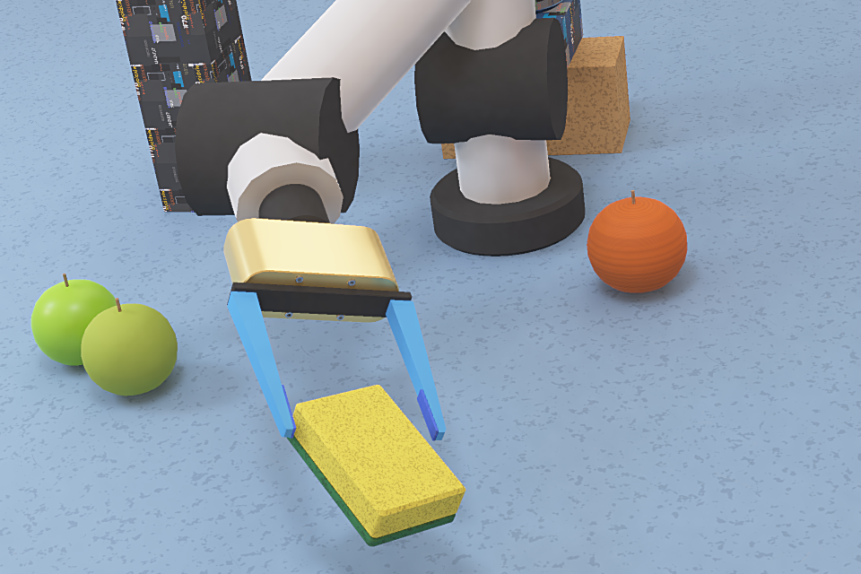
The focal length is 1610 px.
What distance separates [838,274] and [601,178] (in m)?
0.26

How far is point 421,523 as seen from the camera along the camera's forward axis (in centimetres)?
87.6

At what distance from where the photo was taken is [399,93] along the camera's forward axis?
5.261ft

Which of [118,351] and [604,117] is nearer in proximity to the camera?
[118,351]

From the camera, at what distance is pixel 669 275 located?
3.805 feet

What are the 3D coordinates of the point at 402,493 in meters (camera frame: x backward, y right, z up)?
(-0.864, -0.015, -0.111)

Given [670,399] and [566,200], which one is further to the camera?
[566,200]

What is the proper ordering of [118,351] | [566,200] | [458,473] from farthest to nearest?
[566,200], [118,351], [458,473]

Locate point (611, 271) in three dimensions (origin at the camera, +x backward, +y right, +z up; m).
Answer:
(-1.157, 0.130, 0.011)

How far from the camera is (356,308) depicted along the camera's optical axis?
1009 millimetres

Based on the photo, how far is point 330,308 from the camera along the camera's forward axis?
100.3 cm

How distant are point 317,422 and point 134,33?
566 mm

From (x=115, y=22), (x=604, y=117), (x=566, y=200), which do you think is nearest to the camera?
(x=566, y=200)

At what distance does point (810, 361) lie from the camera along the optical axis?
1.07 metres

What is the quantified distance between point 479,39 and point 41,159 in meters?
0.55

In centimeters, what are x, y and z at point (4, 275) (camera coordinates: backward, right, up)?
(-135.1, -35.7, 0.9)

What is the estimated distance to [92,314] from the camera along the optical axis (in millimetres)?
1166

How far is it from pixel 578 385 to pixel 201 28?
0.47 metres

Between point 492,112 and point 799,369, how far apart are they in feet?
1.02

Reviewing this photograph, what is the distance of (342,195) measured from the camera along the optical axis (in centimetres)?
107.8

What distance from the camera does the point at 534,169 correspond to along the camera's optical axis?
4.142 ft

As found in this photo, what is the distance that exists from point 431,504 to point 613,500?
0.15 metres

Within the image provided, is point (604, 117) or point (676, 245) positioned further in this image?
point (604, 117)
